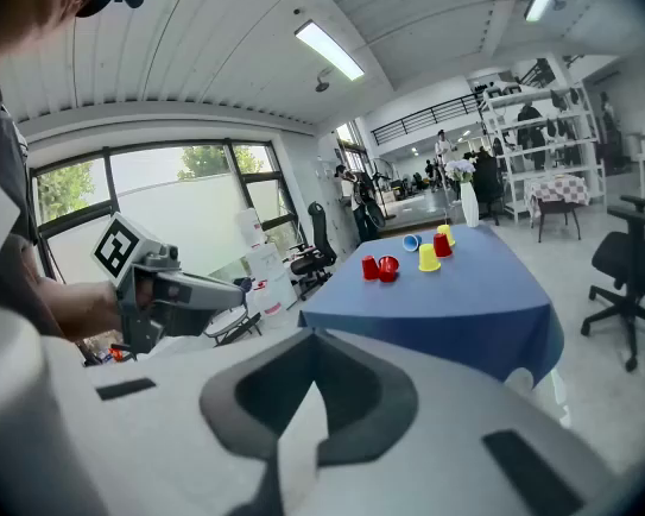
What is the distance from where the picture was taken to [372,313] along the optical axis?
1.578 feet

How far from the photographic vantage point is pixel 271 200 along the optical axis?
9.916 feet

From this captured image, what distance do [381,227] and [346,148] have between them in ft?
12.817

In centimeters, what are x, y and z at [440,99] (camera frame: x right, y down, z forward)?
(470.1, -607.7, 478.9)

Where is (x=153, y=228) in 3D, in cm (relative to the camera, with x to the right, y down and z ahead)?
(-195.9, -30.4, 159.1)

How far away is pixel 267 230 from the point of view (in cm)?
285.4

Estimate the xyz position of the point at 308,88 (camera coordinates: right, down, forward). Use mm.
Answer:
(-200, -2602, 2088)

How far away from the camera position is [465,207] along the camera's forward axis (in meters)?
0.728

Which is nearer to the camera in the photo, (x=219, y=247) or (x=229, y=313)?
(x=229, y=313)

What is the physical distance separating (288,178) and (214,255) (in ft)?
6.254

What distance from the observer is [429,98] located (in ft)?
16.258

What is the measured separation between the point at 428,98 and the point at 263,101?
7084mm

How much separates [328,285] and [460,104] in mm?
8791

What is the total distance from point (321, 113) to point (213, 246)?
3325 millimetres

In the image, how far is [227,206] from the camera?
2360mm

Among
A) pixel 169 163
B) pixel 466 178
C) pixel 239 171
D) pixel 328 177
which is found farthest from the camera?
pixel 328 177

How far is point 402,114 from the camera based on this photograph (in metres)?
5.848

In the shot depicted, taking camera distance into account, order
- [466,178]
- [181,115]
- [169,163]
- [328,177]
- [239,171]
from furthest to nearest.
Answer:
[328,177] > [239,171] > [169,163] > [181,115] > [466,178]

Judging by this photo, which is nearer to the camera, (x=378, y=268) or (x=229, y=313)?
(x=378, y=268)

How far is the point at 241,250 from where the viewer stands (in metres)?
2.513

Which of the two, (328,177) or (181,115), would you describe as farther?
(328,177)

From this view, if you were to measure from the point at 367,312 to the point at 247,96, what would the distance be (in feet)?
9.667

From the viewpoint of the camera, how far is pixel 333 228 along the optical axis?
9.810 feet
